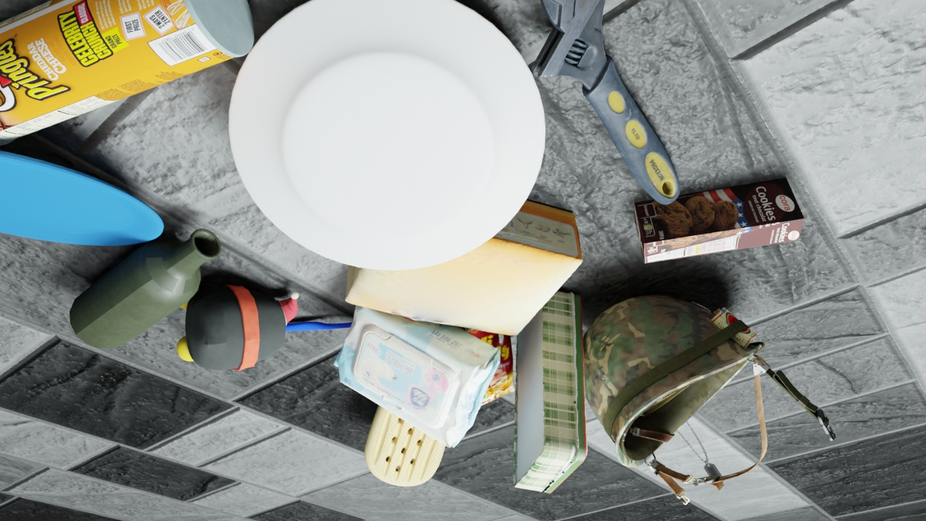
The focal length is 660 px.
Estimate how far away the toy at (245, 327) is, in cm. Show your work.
Edge pixels: (185, 313), (297, 313)
True size ≈ 12.3 cm
Size in pixels = 297 − 185 = 112 px
Distance = focal length × true size / size in pixels = 660 × 12.3 / 112 = 72.5 cm
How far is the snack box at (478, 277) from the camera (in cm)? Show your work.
Edge pixels: (345, 301), (574, 216)
True size ≈ 24.1 cm
Size in pixels = √((574 − 345)² + (301 − 216)²) = 244 px
Distance = focal length × true size / size in pixels = 660 × 24.1 / 244 = 65.2 cm
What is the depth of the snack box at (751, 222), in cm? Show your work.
Edge pixels: (638, 233), (799, 208)
True size ≈ 15.6 cm
Size in pixels = √((799 − 638)² + (233 − 208)²) = 163 px
Distance = focal length × true size / size in pixels = 660 × 15.6 / 163 = 63.2 cm
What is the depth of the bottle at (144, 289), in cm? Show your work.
Edge pixels: (76, 335), (216, 238)
True size ≈ 17.6 cm
Size in pixels = √((216 − 76)² + (335 − 238)²) = 170 px
Distance = focal length × true size / size in pixels = 660 × 17.6 / 170 = 68.3 cm
